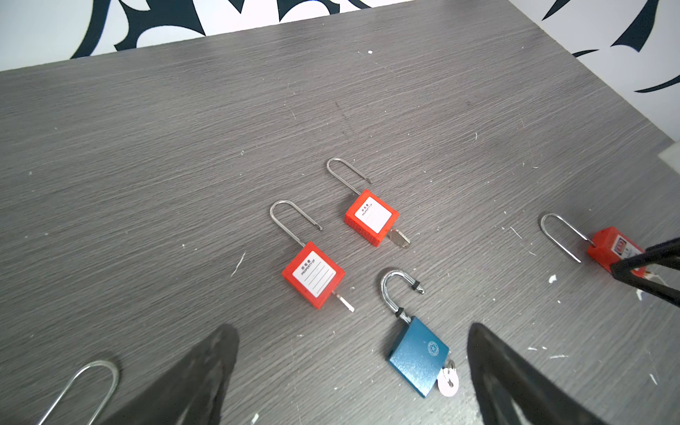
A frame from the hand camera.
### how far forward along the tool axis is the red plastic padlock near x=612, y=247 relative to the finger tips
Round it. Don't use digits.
fifteen centimetres

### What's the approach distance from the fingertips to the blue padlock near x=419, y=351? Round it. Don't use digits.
seven centimetres

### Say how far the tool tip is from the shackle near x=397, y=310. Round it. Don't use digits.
fourteen centimetres

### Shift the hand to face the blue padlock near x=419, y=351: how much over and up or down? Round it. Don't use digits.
right: six centimetres and down: eleven centimetres

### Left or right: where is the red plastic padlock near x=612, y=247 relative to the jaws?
right

